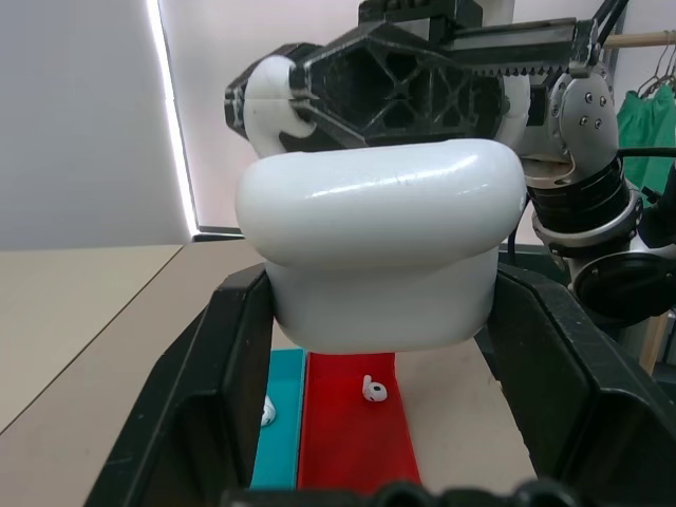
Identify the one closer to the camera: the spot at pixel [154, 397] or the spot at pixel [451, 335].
spot at pixel [154, 397]
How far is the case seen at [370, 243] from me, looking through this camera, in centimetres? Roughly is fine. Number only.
7
